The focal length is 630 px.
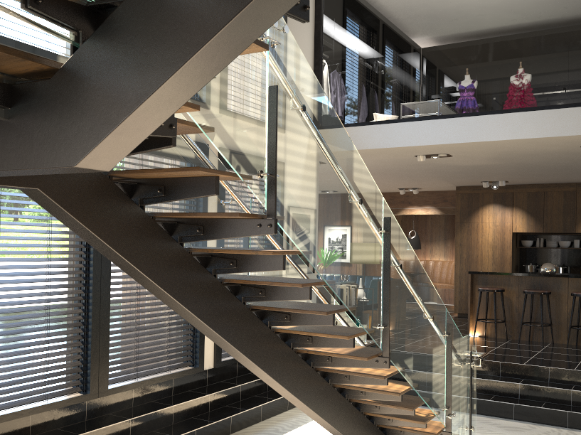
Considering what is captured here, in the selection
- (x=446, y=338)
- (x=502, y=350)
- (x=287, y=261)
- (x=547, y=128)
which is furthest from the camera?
(x=502, y=350)

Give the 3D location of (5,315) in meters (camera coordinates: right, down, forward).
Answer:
(-2.29, 0.78, 5.02)

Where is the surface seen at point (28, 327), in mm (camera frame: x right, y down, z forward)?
(-2177, 914, 5209)

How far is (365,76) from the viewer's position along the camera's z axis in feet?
104

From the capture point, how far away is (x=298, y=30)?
8673 mm

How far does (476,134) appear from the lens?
25.4 feet

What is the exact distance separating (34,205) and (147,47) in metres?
3.92

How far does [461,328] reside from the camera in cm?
1100

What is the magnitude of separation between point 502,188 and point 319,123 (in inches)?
398

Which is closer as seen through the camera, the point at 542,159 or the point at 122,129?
the point at 122,129

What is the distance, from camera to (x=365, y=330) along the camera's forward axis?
4.01 m

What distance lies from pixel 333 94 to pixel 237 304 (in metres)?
27.8

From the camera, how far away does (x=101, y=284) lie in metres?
5.57

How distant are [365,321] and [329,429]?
4.32ft

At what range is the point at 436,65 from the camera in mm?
32842

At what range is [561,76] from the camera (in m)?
29.2

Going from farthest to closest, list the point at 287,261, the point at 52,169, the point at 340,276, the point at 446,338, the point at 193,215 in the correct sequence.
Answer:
the point at 446,338 → the point at 287,261 → the point at 340,276 → the point at 193,215 → the point at 52,169

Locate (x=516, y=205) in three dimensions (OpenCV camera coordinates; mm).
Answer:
(4494, -231, 12562)

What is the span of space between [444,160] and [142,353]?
17.5 ft

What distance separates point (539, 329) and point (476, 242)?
360cm

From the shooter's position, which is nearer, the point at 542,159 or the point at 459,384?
the point at 459,384

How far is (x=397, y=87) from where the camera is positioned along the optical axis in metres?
32.6

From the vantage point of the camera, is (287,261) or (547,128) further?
(547,128)
